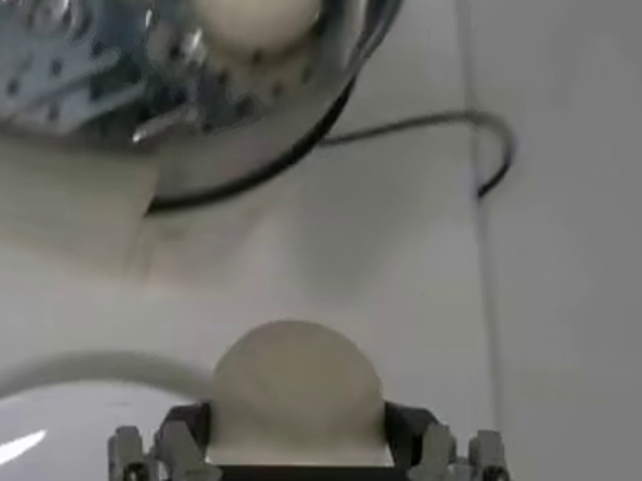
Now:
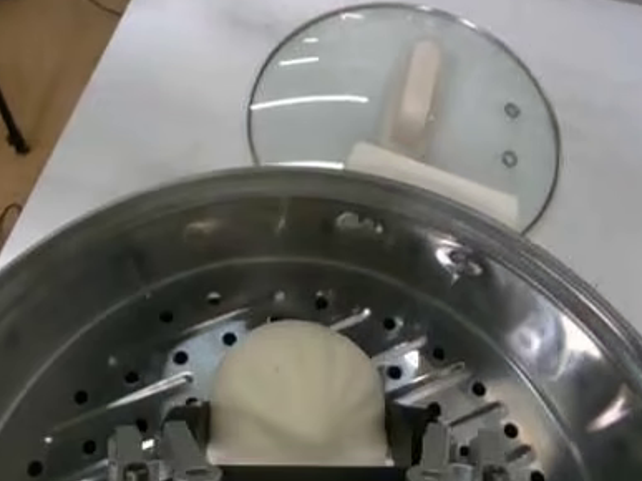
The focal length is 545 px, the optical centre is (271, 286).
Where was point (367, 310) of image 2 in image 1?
out of view
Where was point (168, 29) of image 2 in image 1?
out of view
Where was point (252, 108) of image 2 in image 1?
out of view
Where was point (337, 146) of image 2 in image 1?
out of view
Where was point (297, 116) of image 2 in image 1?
out of view
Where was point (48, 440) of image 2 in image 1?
out of view
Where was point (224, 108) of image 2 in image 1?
out of view
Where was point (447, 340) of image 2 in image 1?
out of view
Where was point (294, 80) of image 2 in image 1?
out of view
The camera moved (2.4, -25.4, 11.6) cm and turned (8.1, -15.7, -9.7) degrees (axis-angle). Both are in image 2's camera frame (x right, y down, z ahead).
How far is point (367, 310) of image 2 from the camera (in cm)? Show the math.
Match in image 1: out of view, so can't triangulate
Depth ≈ 27.0 cm
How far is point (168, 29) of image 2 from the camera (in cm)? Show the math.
Match in image 1: out of view, so can't triangulate
Depth ≈ 53.2 cm
